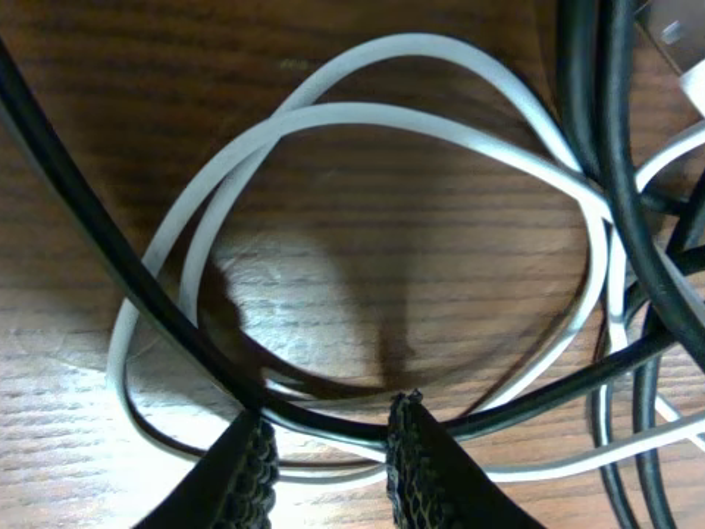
Prompt: From the camera, how far is pixel 441,373? No need to be exact. Say it as you would aloud.
Response: eleven centimetres

Prompt: I want to know how far pixel 112,77 is from the camera. No need to be exact. Say it as you would aloud.
Response: six centimetres

Prompt: Pixel 391,437: less than 20 centimetres from camera?
Response: yes

Prompt: What's the z-distance of pixel 298,259 from the camera? No need to be exact. Say it as you would aloud.
Response: eight centimetres

